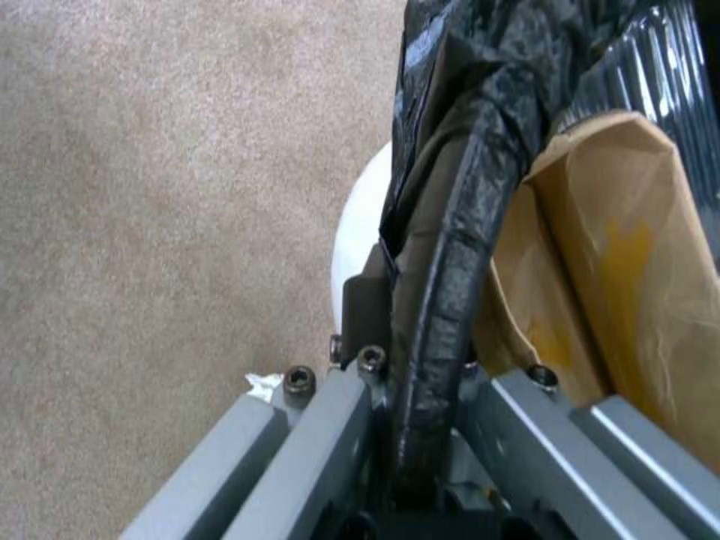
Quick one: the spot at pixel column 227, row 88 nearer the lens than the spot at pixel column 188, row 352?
No.
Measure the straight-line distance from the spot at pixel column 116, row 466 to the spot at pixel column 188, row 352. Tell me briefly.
Estimated: 10.3 cm.
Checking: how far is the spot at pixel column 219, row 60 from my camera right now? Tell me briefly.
I'd estimate 52.2 cm.
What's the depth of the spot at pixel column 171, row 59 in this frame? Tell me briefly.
Somewhere near 49.4 cm.
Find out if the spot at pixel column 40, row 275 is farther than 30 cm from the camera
Yes.
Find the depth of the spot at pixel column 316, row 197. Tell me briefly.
52.6 cm or so.
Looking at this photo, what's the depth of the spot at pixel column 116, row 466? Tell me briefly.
Depth: 35.6 cm.
